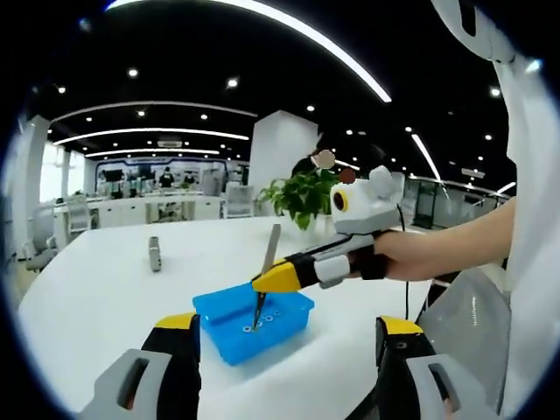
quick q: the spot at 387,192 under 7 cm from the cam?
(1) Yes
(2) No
(2) No

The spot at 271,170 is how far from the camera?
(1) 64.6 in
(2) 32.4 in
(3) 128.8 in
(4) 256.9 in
(3) 128.8 in

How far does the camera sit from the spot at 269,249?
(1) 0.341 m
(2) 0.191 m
(2) 0.191 m

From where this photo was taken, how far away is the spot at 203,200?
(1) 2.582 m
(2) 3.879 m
(1) 2.582 m

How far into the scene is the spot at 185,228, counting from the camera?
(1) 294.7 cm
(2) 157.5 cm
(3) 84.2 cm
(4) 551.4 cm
(3) 84.2 cm

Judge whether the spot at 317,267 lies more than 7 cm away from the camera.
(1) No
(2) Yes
(2) Yes

